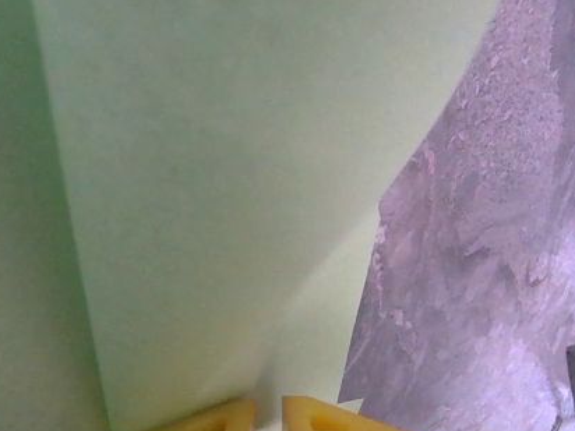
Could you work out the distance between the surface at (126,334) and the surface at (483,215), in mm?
Roughly 118 millimetres
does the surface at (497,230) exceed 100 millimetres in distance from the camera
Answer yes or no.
Yes
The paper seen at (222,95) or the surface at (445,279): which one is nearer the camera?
The paper seen at (222,95)
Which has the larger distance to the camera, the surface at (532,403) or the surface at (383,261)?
The surface at (532,403)
